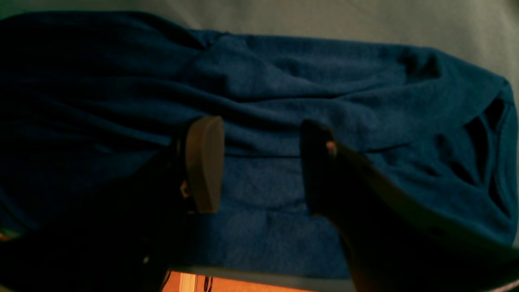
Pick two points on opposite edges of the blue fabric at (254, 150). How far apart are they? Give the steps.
True span ≈ 21.0 cm
Edge pixels: (240, 269), (269, 36)
Span in pixels = √((269 − 240)² + (269 − 36)²) = 235 px
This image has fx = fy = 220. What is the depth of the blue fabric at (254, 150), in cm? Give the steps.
Depth = focal length × true span ÷ span in pixels = 220 × 21.0 ÷ 235 = 19.7 cm
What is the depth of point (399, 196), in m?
0.061
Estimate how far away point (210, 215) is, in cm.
19.2
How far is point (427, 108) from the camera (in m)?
0.180
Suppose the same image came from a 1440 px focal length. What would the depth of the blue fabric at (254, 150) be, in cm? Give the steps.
Depth = focal length × true span ÷ span in pixels = 1440 × 21.0 ÷ 235 = 128.7 cm
